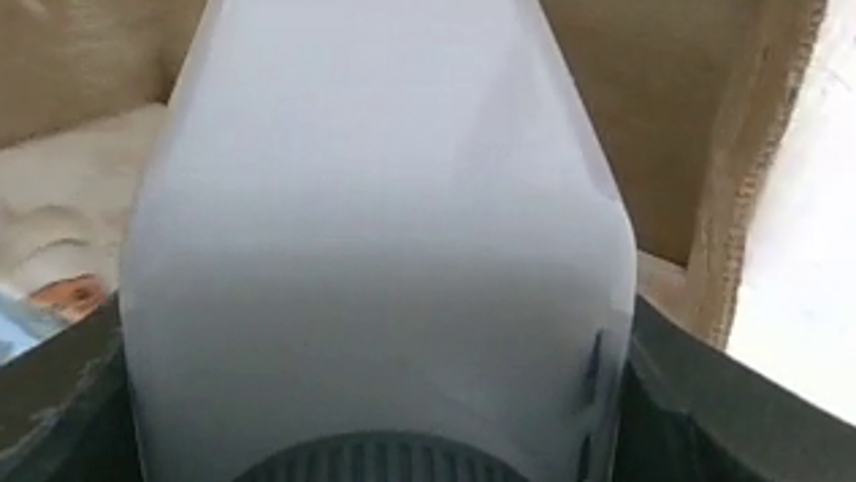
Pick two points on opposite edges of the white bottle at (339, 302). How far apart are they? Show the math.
Actual size ~ 4.7 cm
Edges: (123, 297), (629, 309)
Size in pixels = sqrt((629 - 123)**2 + (309 - 297)**2) = 506 px
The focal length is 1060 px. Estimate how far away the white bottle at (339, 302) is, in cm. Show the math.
Depth = focal length * actual size / size in pixels = 1060 * 4.7 / 506 = 9.8 cm
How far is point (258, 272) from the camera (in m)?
0.093
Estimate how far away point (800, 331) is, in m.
0.337
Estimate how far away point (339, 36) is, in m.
0.127
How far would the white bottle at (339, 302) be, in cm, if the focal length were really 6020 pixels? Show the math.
Depth = focal length * actual size / size in pixels = 6020 * 4.7 / 506 = 55.9 cm
